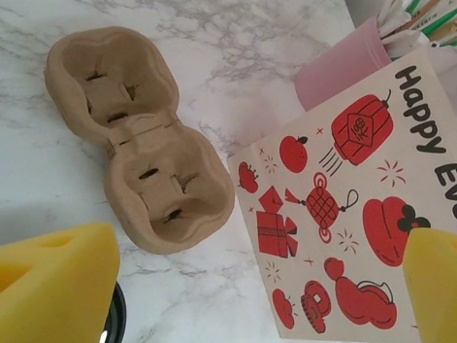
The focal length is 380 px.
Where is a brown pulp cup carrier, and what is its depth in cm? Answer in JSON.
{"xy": [112, 88], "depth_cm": 37.8}
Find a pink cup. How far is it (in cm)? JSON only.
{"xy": [358, 55], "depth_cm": 49.8}
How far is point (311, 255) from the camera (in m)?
0.369
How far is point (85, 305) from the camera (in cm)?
7.9
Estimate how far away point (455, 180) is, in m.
0.259
